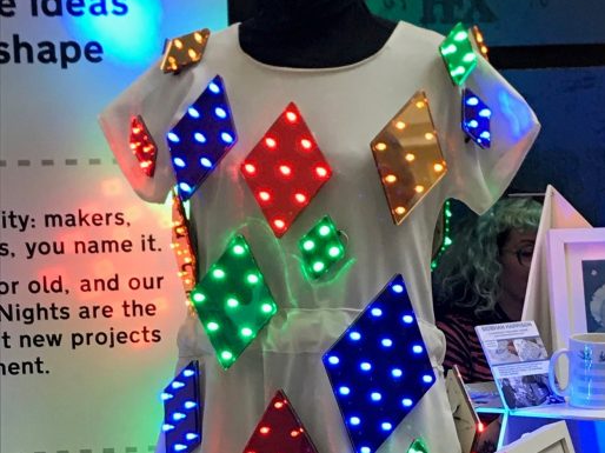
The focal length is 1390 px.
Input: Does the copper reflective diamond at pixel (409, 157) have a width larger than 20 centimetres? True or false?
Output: False.
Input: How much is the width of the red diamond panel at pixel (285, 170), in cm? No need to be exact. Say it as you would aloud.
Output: Twelve centimetres.
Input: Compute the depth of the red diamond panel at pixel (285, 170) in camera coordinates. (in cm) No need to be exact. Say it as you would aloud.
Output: One hundred eighty-one centimetres.
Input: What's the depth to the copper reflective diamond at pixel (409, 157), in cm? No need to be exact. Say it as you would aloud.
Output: One hundred eighty-one centimetres.
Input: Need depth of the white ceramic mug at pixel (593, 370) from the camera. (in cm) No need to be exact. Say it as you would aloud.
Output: Two hundred centimetres.
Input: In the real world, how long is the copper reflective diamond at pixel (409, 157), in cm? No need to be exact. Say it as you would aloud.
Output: Seventeen centimetres.
